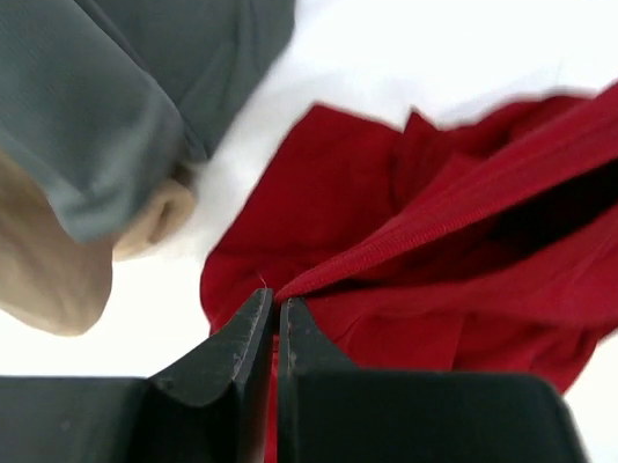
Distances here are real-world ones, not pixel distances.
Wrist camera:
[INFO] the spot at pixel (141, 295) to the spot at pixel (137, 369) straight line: 56 mm
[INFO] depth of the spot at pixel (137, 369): 333 mm
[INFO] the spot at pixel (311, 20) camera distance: 382 mm
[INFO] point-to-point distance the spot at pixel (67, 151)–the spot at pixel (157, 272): 235 mm
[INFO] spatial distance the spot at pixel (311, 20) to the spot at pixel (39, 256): 299 mm
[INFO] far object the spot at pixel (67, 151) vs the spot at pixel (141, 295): The spot at pixel (141, 295)
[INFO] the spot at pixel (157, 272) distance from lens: 347 mm
